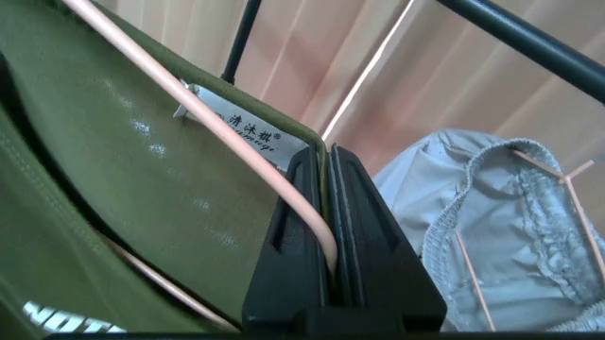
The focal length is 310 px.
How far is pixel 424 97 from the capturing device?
587mm

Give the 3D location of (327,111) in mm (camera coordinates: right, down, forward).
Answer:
(64, -137, 723)

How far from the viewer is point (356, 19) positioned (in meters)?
0.60

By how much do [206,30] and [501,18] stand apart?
2.523 feet

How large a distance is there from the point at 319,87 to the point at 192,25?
0.43 m

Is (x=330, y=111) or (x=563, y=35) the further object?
(x=330, y=111)

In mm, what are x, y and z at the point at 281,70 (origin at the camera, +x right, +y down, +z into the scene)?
(-45, -235, 722)

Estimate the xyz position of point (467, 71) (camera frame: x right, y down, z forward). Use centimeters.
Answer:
(29.4, -17.4, 53.4)

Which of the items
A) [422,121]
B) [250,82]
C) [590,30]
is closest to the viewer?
[590,30]

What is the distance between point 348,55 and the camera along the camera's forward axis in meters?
0.64

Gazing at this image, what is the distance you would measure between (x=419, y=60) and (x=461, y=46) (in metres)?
0.07

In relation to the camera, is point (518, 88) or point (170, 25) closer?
point (518, 88)

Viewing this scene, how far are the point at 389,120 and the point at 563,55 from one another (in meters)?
0.39

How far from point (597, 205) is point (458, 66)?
32.8cm

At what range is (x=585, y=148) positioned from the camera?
1.596 feet

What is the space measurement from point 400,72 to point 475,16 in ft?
1.05

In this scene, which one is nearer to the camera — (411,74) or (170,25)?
(411,74)

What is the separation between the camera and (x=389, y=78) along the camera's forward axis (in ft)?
1.96

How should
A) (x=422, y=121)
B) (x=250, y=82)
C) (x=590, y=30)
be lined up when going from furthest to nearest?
1. (x=250, y=82)
2. (x=422, y=121)
3. (x=590, y=30)

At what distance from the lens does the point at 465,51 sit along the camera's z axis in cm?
52.6

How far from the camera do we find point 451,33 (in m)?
0.52

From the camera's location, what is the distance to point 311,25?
63.0 centimetres

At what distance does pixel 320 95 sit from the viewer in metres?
0.71
